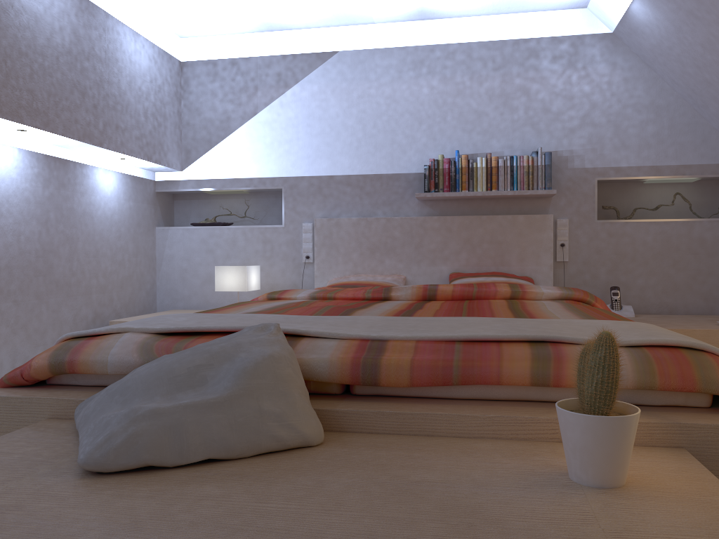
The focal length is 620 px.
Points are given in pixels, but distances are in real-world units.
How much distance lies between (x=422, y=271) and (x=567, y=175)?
118cm

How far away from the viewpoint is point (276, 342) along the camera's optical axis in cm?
149

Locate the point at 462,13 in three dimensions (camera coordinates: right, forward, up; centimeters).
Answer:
(71, 427, 176)

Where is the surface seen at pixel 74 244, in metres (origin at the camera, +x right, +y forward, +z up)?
(-1.75, 3.81, 0.15)

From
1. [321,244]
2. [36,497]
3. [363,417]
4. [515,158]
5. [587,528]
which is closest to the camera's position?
[587,528]

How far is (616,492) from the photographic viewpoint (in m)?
1.06

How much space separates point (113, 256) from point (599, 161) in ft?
11.0

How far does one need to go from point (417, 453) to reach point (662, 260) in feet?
11.3

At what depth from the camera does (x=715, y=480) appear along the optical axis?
3.66 feet

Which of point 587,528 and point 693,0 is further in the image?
point 693,0

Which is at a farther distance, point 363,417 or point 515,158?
point 515,158

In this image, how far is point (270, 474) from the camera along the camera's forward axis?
116 cm

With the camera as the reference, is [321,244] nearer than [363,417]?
No

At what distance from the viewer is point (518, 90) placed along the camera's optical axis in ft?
14.0

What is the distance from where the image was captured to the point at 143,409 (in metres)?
1.24

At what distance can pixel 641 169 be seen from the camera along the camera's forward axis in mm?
4145

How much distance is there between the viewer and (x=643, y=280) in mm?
4157

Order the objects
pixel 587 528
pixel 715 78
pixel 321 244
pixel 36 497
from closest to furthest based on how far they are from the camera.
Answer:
1. pixel 587 528
2. pixel 36 497
3. pixel 715 78
4. pixel 321 244

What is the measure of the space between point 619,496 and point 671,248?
3523 mm

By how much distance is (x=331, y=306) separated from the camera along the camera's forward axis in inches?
99.1

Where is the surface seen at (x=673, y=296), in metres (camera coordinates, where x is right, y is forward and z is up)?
(2.08, 4.12, -0.18)

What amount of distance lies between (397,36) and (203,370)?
3.63 metres

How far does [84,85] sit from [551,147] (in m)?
2.97
